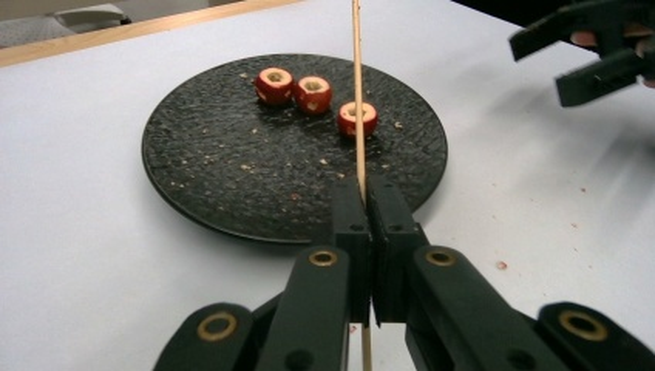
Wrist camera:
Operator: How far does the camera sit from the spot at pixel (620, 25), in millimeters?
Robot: 239 millimeters.
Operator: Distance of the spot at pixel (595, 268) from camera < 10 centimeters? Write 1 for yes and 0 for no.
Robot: 0
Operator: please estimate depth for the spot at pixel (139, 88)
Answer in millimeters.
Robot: 294 millimeters.
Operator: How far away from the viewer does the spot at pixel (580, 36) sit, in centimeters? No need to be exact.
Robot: 26 centimeters.
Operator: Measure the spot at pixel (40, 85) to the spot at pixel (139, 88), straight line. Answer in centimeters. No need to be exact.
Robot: 8 centimeters.
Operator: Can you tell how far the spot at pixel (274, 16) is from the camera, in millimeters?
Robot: 429 millimeters.
